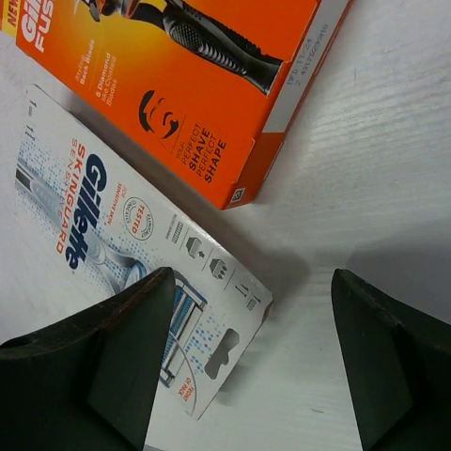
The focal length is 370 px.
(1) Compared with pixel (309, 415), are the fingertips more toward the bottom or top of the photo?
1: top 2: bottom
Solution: 1: top
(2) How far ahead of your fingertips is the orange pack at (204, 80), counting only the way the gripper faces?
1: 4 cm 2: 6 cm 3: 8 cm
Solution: 2: 6 cm
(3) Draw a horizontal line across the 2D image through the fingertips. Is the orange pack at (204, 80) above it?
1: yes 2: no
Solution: 1: yes
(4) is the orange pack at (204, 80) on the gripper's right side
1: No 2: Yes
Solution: 1: No
